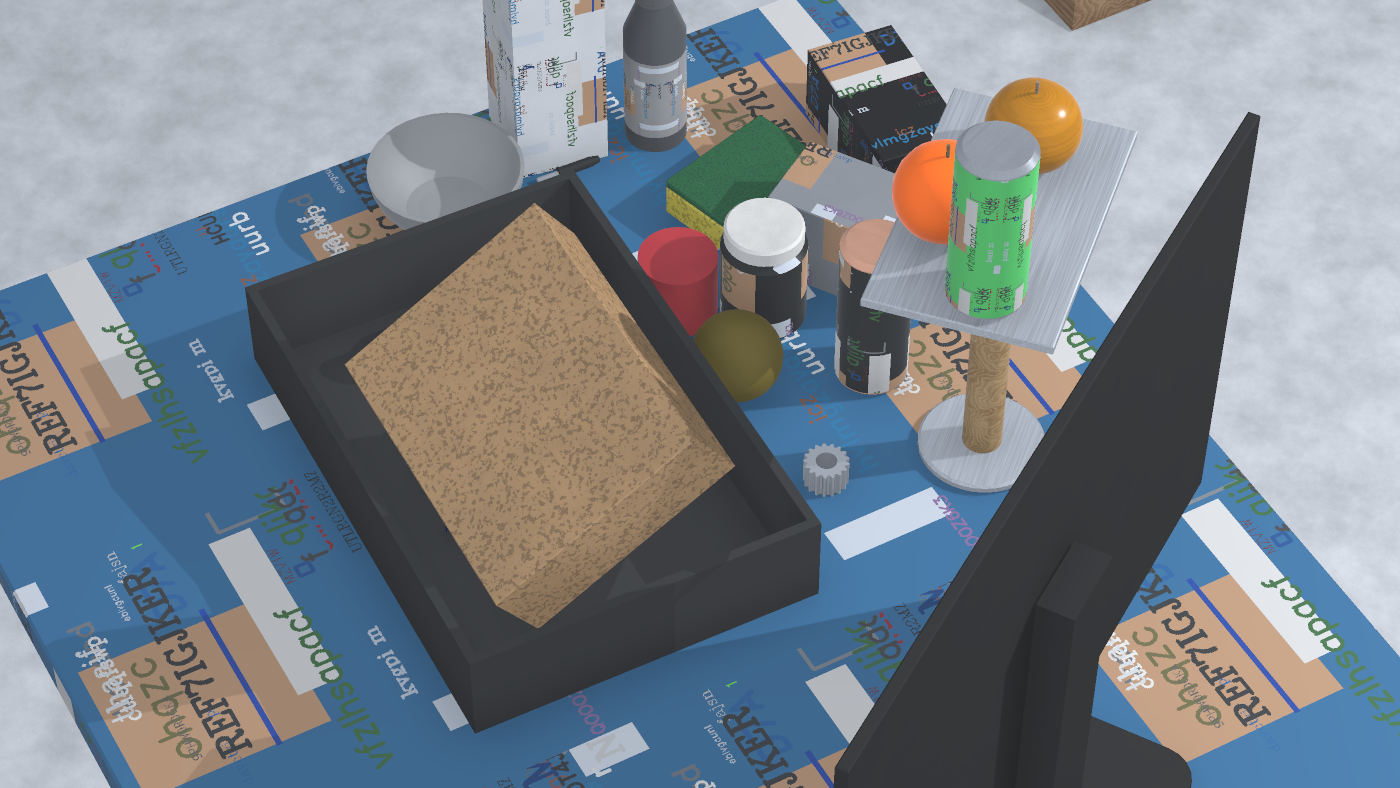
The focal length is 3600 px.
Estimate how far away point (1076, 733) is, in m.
2.231
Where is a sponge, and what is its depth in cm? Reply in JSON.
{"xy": [731, 176], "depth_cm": 269.8}
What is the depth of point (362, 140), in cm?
398.1
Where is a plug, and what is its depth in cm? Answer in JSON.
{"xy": [572, 166], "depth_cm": 274.2}
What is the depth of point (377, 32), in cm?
409.9
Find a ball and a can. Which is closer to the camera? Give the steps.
Ball: pixel (741, 352), depth ~ 254.4 cm
Can: pixel (991, 219), depth ~ 225.1 cm
Comparison: 225.1 < 254.4
Answer: can
